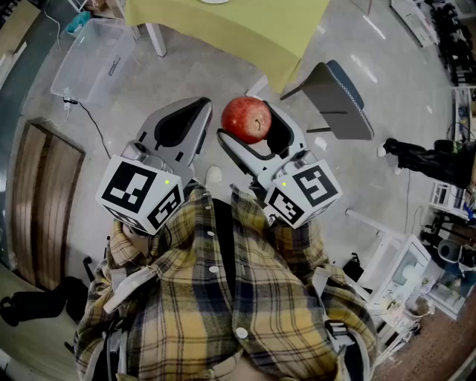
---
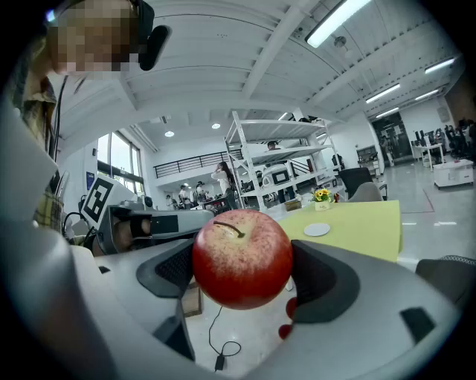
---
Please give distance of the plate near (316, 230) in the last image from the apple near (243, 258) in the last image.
0.70 m.
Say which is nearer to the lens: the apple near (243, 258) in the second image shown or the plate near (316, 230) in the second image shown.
The apple.
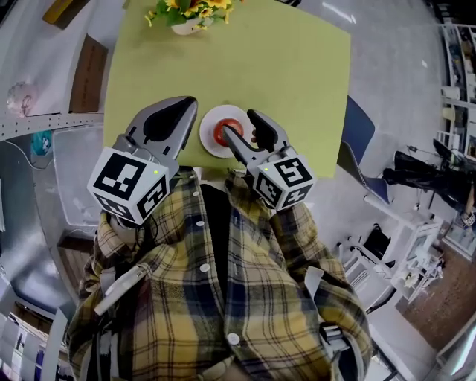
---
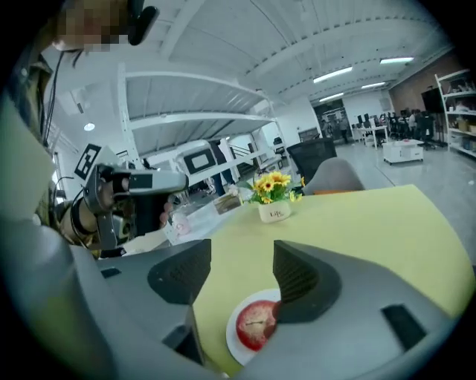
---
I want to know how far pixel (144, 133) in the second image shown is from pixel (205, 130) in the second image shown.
3.40 m.
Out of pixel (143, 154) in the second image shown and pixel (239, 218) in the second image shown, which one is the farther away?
Pixel (143, 154) in the second image shown.
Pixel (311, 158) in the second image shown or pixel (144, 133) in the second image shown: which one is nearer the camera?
Pixel (311, 158) in the second image shown.
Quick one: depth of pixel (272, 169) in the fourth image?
1.76 m.
